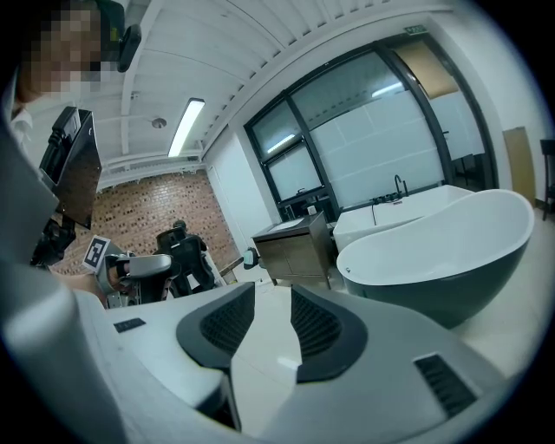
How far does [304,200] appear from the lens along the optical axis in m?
2.057

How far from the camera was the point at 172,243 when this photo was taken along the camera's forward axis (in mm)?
1055

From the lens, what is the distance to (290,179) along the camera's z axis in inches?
80.74

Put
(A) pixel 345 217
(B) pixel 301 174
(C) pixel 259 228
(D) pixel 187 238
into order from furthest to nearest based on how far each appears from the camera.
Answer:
(C) pixel 259 228 > (B) pixel 301 174 > (A) pixel 345 217 > (D) pixel 187 238

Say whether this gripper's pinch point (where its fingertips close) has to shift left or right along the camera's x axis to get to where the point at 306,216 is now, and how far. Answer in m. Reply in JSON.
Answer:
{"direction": "right", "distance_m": 0.376}

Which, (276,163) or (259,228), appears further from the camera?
(259,228)

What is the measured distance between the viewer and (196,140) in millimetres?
2211

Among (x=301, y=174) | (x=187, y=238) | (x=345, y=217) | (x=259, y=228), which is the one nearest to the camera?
(x=187, y=238)

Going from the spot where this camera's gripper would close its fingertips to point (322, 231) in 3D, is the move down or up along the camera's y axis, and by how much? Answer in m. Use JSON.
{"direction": "down", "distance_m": 0.058}

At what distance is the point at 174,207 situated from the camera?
85.42 inches

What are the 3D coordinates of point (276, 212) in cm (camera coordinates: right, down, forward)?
(3.6, -14.3, 224.7)

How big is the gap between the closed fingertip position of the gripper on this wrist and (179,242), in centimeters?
136.4

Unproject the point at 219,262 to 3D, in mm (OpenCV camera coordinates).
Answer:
(-1178, 895, 2664)

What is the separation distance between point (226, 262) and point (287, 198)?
6.352 feet

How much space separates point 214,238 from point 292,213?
68.45 inches

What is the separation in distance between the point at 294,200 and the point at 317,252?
112.7 centimetres

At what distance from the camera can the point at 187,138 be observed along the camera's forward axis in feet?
6.589

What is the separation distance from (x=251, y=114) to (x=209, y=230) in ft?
7.838

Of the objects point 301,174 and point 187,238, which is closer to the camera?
point 187,238

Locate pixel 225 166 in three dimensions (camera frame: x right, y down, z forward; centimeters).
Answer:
(-93.1, -106.8, 234.4)

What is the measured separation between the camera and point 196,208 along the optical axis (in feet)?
8.208

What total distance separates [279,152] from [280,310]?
6.973 feet

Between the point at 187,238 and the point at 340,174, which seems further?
the point at 340,174

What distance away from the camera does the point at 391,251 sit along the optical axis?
77.1 cm

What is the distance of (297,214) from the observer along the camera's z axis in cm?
222.7

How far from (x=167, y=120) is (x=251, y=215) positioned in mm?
2108

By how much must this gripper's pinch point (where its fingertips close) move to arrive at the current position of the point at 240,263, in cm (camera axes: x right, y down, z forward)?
(-78.7, 94.6, 288.0)
